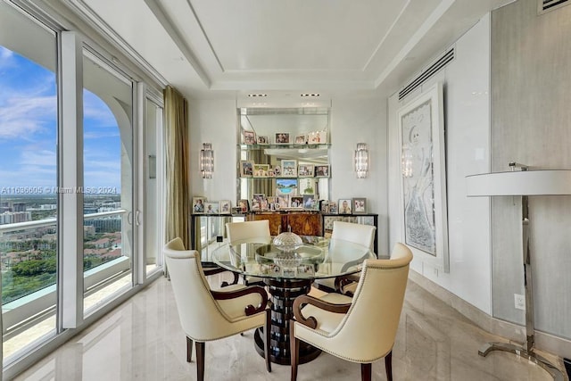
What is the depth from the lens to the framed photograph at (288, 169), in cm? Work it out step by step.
Edge pixels: (289, 159), (289, 177)
Physical size parallel to the image plane ≈ 32.2 cm
Size in the image = 177 - 159 = 18 px
Focal length ≈ 260 px
Distance from the camera = focal length · physical size / size in the image = 260 · 32.2 / 18 = 465.1 cm
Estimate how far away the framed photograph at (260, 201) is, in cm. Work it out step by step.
Edge pixels: (259, 193), (259, 211)
Physical size parallel to the image plane ≈ 31.4 cm
Size in the image = 211 - 193 = 18 px
Distance from the camera = focal length · physical size / size in the image = 260 · 31.4 / 18 = 453.6 cm
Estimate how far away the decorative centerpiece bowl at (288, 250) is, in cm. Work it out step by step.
Edge pixels: (288, 231), (288, 267)
Physical size parallel to the image plane ≈ 34.7 cm
Size in the image = 267 - 231 = 36 px
Distance from the camera = focal length · physical size / size in the image = 260 · 34.7 / 36 = 250.6 cm
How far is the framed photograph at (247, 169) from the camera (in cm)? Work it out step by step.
Edge pixels: (246, 160), (246, 176)
Physical size parallel to the image plane ≈ 29.2 cm
Size in the image = 176 - 160 = 16 px
Distance from the camera = focal length · physical size / size in the image = 260 · 29.2 / 16 = 474.5 cm
